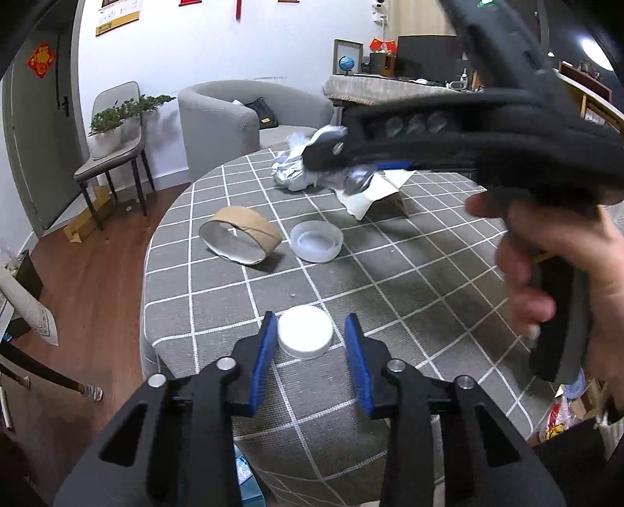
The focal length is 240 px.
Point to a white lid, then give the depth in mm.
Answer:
(305, 330), 122 mm

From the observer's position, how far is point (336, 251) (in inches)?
7.06

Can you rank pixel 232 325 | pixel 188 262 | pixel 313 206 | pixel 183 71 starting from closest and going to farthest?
pixel 232 325, pixel 188 262, pixel 313 206, pixel 183 71

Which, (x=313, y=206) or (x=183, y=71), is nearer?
(x=313, y=206)

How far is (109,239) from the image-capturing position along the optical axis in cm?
98.7

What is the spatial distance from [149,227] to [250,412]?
132.1cm

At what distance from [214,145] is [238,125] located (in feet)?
0.62

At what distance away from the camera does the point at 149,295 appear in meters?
0.14

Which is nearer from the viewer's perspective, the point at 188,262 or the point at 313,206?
the point at 188,262

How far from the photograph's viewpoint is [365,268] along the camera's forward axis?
0.567ft

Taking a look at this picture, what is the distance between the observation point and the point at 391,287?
16.0cm

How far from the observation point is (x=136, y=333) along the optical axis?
0.63 meters

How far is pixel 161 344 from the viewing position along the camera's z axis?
0.384 ft

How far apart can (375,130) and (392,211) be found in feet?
0.57

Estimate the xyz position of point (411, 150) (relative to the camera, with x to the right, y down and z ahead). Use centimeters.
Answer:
(3.2, -3.4, 6.6)

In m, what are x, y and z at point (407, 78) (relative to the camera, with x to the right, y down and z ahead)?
(0.681, -1.251, 1.220)

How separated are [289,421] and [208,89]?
4.793ft

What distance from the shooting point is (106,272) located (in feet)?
2.67
